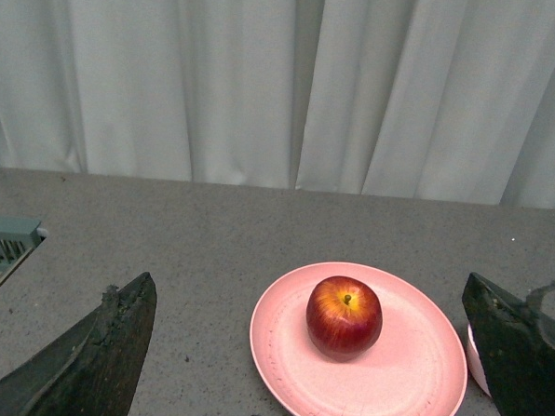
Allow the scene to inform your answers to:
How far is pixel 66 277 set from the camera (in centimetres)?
48.0

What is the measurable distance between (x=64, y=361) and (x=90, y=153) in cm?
73.1

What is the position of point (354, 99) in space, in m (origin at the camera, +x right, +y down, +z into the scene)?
(0.129, -0.184, 0.633)

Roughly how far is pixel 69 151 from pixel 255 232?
1.397ft

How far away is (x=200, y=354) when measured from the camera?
39.3cm

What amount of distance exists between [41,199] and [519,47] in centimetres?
81.4

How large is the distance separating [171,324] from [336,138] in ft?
1.376

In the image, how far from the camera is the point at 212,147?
695 mm

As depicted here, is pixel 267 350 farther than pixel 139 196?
No

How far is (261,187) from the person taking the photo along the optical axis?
2.369 ft

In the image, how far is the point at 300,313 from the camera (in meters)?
0.440

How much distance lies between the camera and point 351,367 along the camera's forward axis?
1.271 ft

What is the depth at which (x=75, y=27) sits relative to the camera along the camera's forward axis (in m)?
0.585

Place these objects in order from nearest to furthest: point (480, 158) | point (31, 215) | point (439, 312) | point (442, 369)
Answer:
point (442, 369) < point (439, 312) < point (31, 215) < point (480, 158)

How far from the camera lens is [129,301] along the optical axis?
8.3cm

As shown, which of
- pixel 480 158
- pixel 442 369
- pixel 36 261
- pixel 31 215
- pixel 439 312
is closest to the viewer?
pixel 442 369

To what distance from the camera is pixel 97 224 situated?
0.585m

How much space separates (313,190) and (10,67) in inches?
22.46

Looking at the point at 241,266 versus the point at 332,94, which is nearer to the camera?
the point at 241,266

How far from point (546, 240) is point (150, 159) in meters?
0.719

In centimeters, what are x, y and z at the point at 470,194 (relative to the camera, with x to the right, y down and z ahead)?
(36.8, -2.5, 71.3)

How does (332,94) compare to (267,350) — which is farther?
(332,94)

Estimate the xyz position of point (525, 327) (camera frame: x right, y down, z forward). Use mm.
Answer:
(52, 25, 78)
